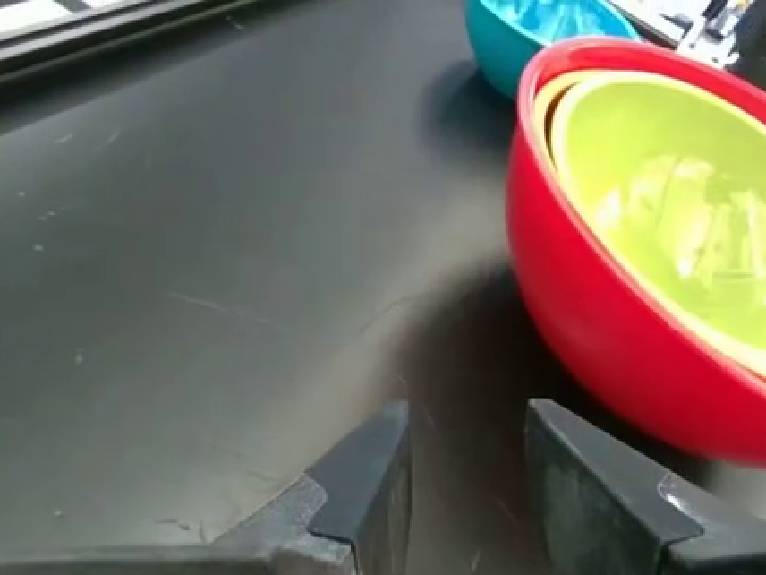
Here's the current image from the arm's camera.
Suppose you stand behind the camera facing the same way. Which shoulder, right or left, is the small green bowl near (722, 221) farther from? left
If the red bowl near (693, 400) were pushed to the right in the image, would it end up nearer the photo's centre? no
